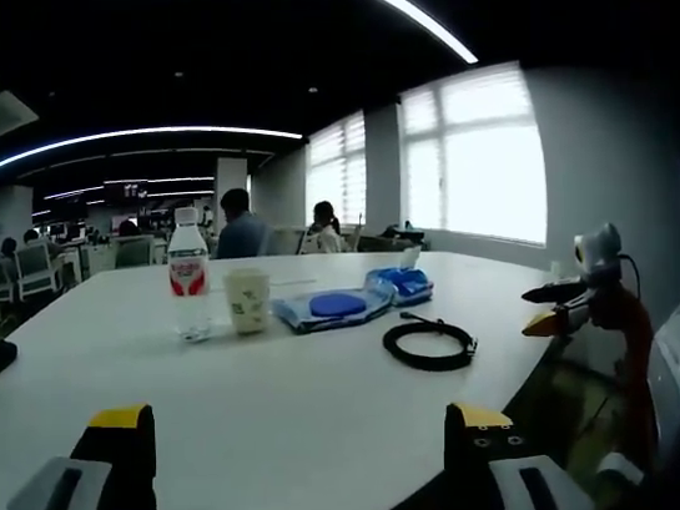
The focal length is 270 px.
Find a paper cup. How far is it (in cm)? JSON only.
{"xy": [245, 284], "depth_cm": 34.4}
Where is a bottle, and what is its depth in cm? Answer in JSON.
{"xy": [187, 251], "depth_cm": 30.6}
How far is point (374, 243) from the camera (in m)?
2.868
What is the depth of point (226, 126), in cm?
377.4
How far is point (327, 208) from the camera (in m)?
2.506
